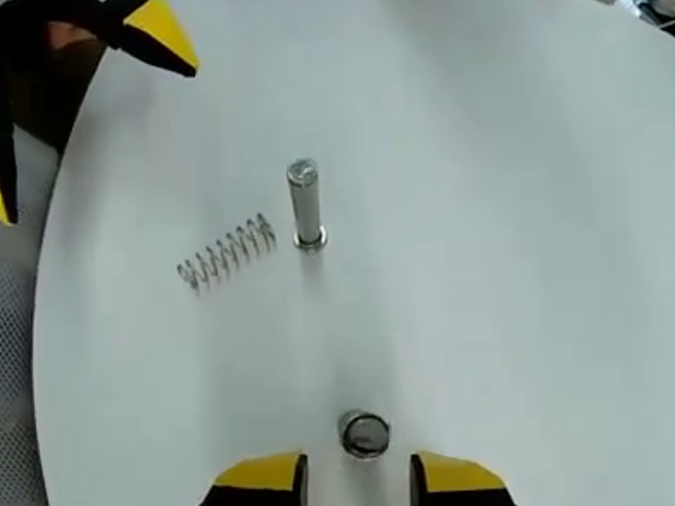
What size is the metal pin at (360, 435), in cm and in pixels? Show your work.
Real size ~ 2.2 cm
Endpoints: (340, 435), (389, 435)
Size in pixels = 389 - 340 = 49 px
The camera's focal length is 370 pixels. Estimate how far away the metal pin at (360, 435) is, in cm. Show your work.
Distance from the camera = focal length * real size / size in pixels = 370 * 2.2 / 49 = 16.6 cm
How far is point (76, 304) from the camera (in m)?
0.174
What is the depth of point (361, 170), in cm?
20.5
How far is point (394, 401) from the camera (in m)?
0.166
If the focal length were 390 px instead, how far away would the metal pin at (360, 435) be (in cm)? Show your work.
Distance from the camera = focal length * real size / size in pixels = 390 * 2.2 / 49 = 17.5 cm
